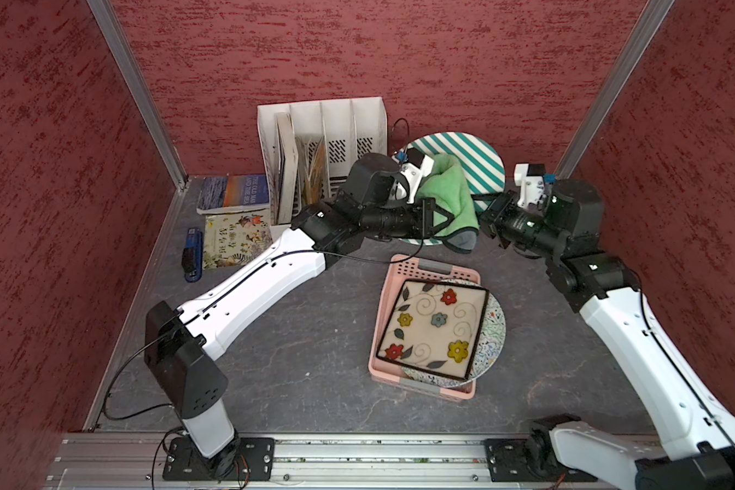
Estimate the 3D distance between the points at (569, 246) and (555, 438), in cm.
32.8
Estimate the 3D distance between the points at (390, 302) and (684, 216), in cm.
63.7
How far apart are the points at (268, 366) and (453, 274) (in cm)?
47.4
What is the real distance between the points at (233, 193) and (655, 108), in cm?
108.5
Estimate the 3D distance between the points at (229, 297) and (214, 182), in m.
0.819
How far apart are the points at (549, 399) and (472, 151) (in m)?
0.548
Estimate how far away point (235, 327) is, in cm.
46.3
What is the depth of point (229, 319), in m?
0.451
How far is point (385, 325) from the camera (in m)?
0.921
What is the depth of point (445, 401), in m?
0.823
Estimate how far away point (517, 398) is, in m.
0.833
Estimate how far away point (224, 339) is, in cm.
45.2
